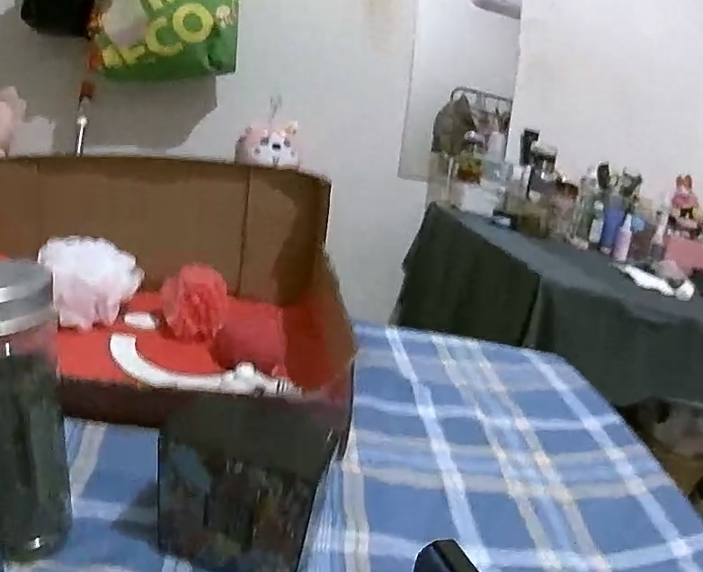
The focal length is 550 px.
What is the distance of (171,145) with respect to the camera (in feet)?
4.449

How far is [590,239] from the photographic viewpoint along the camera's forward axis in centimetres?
140.1

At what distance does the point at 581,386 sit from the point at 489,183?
101.1cm

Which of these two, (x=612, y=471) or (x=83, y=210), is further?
(x=83, y=210)

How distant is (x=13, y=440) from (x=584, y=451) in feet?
1.248

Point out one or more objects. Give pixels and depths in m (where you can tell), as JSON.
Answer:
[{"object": "small white toy", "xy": [255, 381]}, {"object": "open cardboard box", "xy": [332, 323]}, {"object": "dark-clothed side table", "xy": [615, 332], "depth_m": 0.883}, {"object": "dark cube box", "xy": [242, 485], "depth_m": 0.204}, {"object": "white puff", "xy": [93, 273], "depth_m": 0.414}]

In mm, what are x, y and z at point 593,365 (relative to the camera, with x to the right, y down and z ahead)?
(425, 115, 892)

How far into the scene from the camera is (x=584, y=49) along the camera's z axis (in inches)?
55.98

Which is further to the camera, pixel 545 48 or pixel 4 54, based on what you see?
pixel 545 48

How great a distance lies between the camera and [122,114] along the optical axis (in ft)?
4.307

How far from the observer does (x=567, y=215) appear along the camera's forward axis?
1325 mm

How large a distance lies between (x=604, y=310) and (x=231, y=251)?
2.108 ft

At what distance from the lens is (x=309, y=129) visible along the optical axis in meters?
1.398

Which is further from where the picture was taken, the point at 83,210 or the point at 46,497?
the point at 83,210

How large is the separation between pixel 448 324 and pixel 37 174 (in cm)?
91.4

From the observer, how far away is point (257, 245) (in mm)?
539

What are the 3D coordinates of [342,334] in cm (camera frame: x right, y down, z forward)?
(-0.5, 3.0, 35.2)

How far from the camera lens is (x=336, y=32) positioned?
1.335m
